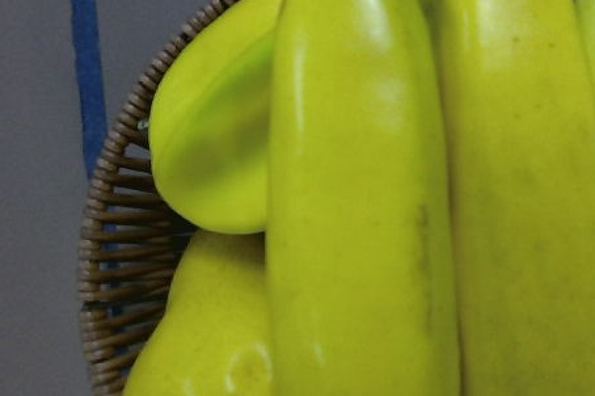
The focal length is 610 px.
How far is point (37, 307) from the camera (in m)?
0.23
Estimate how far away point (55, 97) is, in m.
0.24
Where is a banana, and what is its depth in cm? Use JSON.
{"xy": [358, 224], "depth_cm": 12.2}
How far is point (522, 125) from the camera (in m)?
0.13
